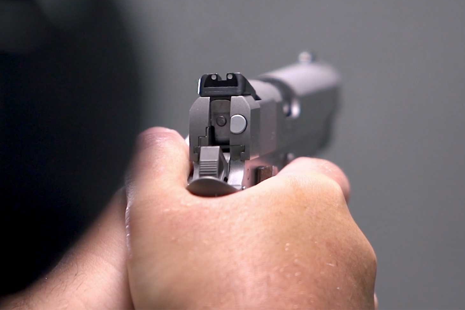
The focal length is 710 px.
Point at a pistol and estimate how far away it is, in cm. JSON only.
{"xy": [258, 124], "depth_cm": 30.5}
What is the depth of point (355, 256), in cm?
26.3
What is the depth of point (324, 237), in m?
0.259
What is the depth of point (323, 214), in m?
0.266
